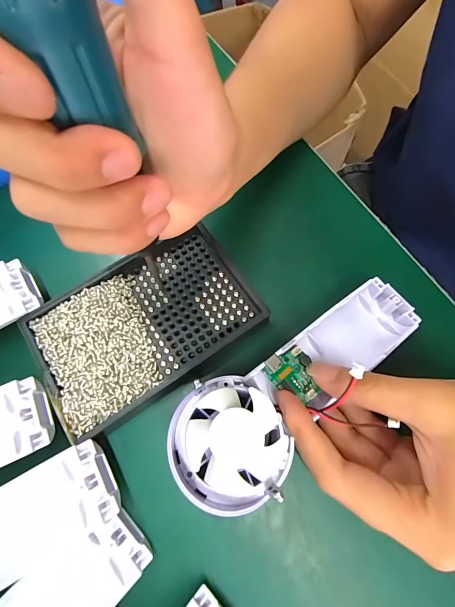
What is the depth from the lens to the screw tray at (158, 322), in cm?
20.6
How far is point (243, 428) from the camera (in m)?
0.169
